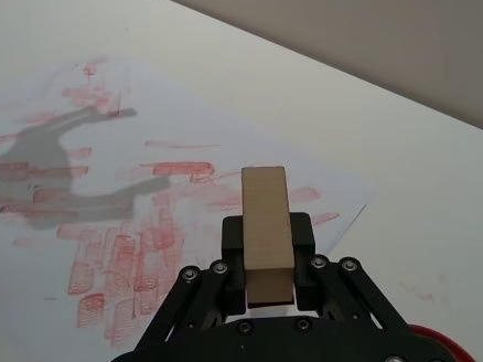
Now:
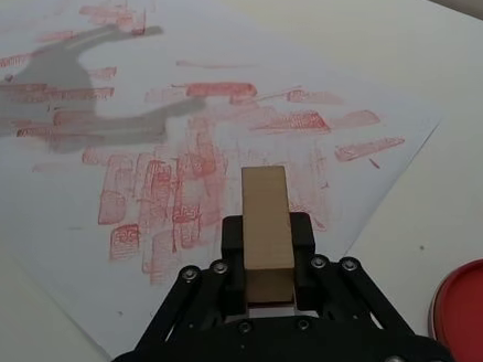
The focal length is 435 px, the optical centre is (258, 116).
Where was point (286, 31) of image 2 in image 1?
[244, 113]
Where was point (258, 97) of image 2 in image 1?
[215, 176]
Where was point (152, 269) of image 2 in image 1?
[113, 335]
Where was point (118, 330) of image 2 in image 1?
out of view
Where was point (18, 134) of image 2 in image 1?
[0, 210]
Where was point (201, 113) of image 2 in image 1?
[164, 190]
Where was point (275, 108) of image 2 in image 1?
[229, 186]
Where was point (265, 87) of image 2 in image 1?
[222, 166]
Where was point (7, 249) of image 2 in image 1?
out of view
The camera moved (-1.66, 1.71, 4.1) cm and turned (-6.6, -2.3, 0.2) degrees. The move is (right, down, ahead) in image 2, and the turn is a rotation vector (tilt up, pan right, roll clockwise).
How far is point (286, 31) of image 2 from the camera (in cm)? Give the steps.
In image 1: (244, 113)
Lens distortion: small
Corrected for the turn = (244, 113) rotated by (6.6, 2.3, -0.2) degrees = (261, 63)
Disparity in y = 63 - 31 = 32 px
Pixels from centre = 63 - 116 = -53 px
Depth = (focal length · move down - pixels from centre · move ahead) / disparity = (435 · 1.71 - (-53) · 4.1) / 32 = (743.85 - (-217.3)) / 32 = 961.15 / 32 = 30.0 cm
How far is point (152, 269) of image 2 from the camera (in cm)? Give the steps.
In image 1: (113, 335)
Lens distortion: small
Corrected for the turn = (113, 335) rotated by (6.6, 2.3, -0.2) degrees = (139, 274)
Disparity in x = 139 - 152 = -13 px
Pixels from centre = 139 - 258 = -119 px
Depth = (focal length · move right - pixels from centre · move ahead) / disparity = (435 · (-1.66) - (-119) · 4.1) / (-13) = (-722.1 - (-487.9)) / (-13) = -234.2 / (-13) = 18.0 cm
